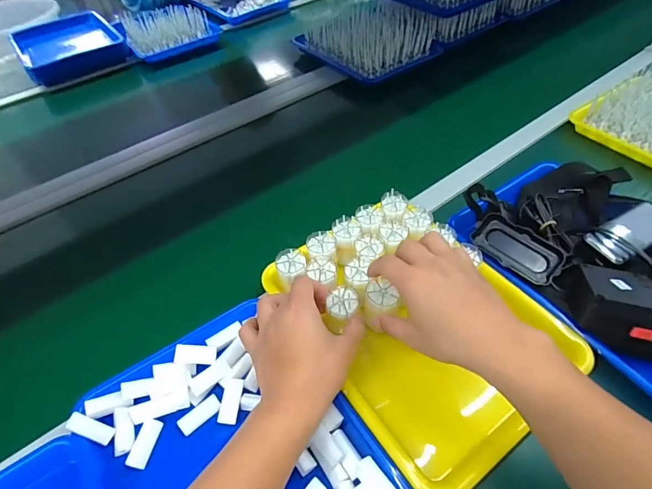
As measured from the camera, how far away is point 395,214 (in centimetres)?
53.8

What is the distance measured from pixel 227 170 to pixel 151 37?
17.52 inches

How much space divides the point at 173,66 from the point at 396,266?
1.013 m

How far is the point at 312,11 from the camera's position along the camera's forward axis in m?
1.352

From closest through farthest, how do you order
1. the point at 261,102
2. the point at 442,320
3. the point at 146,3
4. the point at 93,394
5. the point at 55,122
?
the point at 442,320
the point at 93,394
the point at 261,102
the point at 55,122
the point at 146,3

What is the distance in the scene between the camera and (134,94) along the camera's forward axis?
108.0 centimetres

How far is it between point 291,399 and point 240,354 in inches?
5.67

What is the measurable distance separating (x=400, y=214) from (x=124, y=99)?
931 millimetres

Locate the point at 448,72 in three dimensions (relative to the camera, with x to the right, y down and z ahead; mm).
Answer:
(336, -474, 1085)

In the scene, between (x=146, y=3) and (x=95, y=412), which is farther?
(x=146, y=3)

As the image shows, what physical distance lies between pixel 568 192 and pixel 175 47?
1013 mm

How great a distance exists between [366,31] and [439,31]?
0.178m

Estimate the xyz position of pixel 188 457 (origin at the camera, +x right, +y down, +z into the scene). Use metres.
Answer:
(-0.143, 0.222, 0.408)

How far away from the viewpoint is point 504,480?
0.398m

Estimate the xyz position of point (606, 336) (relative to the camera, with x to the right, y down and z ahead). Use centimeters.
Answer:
(30.9, 10.1, 43.5)

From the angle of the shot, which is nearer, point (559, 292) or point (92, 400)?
point (92, 400)

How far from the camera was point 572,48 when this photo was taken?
1.282 metres

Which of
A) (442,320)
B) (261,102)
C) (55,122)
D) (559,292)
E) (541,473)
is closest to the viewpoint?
(442,320)

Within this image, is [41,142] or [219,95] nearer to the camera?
[41,142]

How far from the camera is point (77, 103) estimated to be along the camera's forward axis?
41.71 inches

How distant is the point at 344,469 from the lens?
1.272ft

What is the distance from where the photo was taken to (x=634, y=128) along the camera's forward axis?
682mm

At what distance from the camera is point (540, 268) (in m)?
0.499
